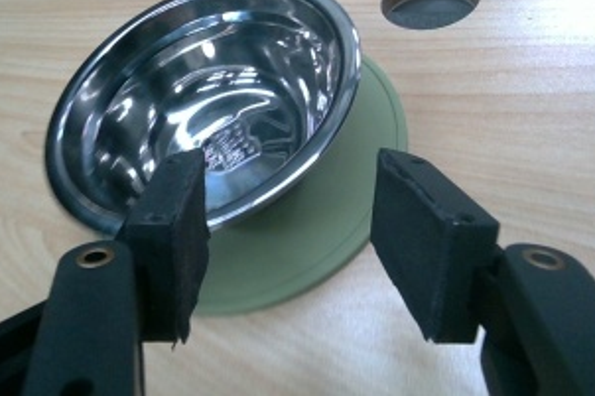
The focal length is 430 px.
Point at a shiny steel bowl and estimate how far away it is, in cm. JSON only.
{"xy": [223, 75], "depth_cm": 21.8}
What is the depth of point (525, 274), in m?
0.064
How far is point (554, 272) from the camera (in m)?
0.064
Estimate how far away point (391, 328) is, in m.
0.147
